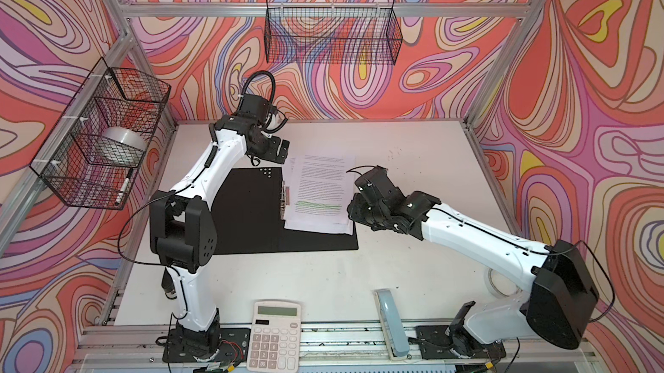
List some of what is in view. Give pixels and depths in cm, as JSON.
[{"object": "white desk calculator", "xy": [276, 325], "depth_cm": 75.5}]
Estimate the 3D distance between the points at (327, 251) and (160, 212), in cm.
50.7
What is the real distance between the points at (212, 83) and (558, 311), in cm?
110.1
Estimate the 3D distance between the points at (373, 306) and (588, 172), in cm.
61.5
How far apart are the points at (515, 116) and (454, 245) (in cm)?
70.5
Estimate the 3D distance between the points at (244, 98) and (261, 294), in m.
0.579
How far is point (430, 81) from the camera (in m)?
1.154
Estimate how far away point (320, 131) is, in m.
1.267
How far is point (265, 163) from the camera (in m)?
1.104
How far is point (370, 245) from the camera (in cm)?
91.0
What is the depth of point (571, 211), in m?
0.797
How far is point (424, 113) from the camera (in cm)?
127.5
